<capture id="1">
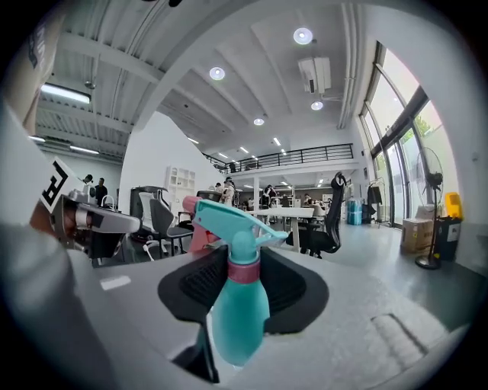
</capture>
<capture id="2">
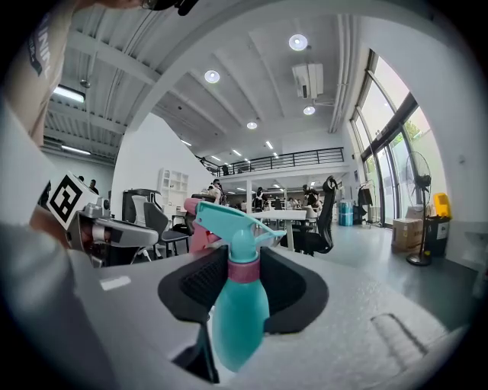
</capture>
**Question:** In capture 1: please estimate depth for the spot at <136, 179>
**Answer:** 2.3 m

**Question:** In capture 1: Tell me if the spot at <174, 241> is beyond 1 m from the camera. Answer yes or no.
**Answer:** yes

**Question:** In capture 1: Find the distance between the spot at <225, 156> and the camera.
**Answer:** 8.3 m

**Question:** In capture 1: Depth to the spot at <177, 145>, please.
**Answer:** 3.4 m

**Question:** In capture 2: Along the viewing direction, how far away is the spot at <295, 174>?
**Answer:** 5.3 m

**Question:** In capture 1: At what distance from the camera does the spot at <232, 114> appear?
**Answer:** 5.6 m

